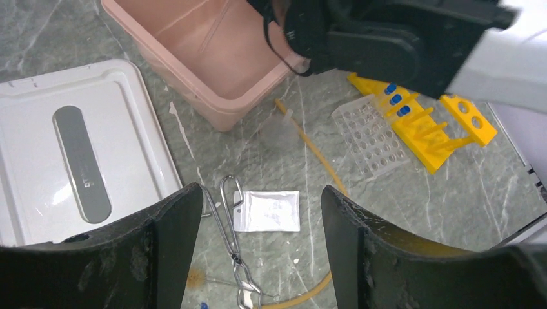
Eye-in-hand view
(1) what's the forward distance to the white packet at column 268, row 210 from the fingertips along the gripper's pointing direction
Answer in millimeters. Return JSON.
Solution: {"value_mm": 117}
